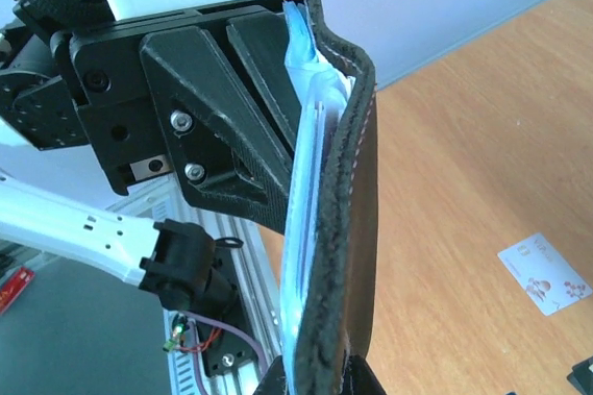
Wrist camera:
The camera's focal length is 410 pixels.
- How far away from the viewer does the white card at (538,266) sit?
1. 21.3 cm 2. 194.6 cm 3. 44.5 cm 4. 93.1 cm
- 3. 44.5 cm
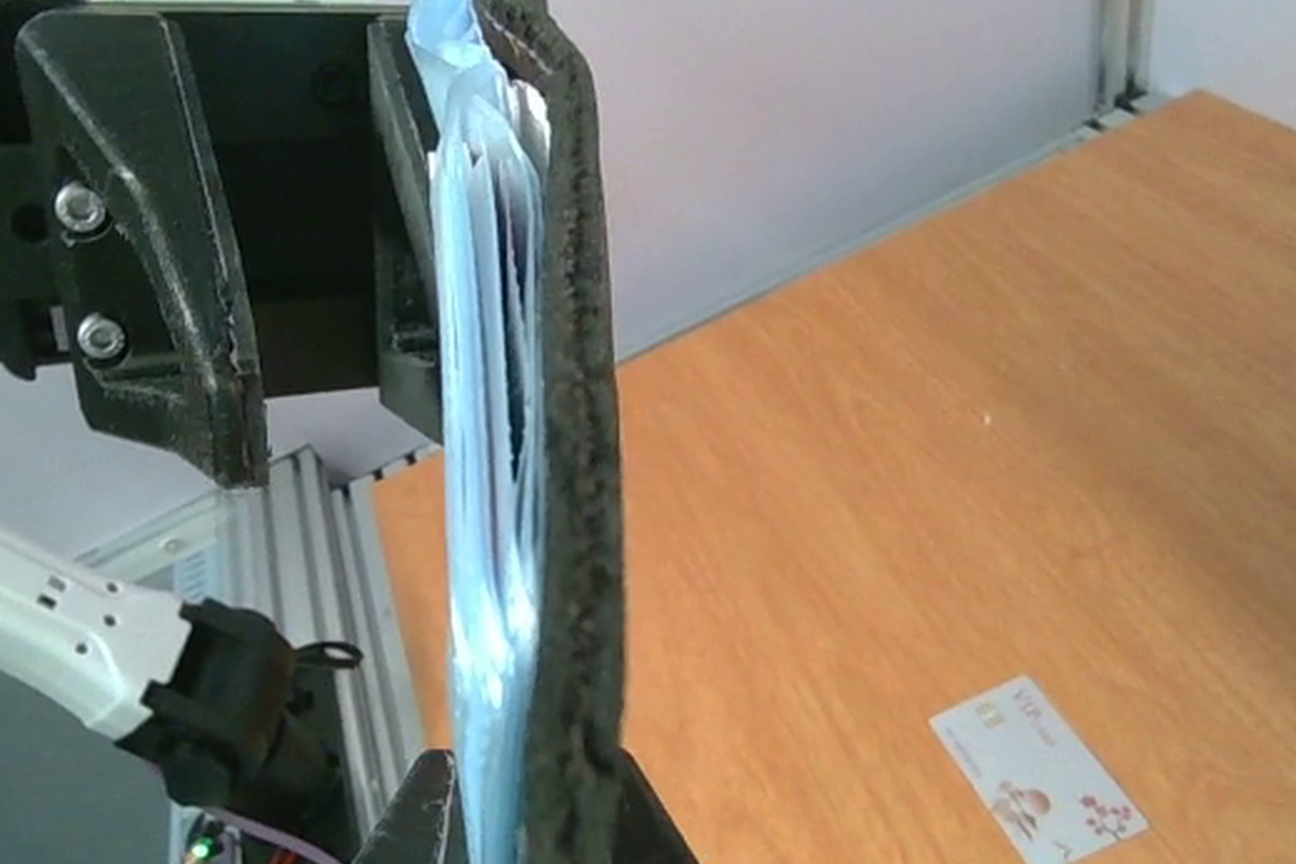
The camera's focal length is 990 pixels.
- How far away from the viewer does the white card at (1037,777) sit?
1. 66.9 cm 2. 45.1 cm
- 2. 45.1 cm
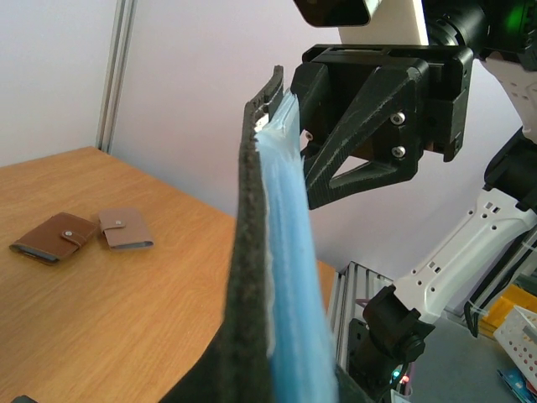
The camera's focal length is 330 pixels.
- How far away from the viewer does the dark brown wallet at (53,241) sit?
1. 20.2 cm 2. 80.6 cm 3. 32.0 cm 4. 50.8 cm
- 4. 50.8 cm
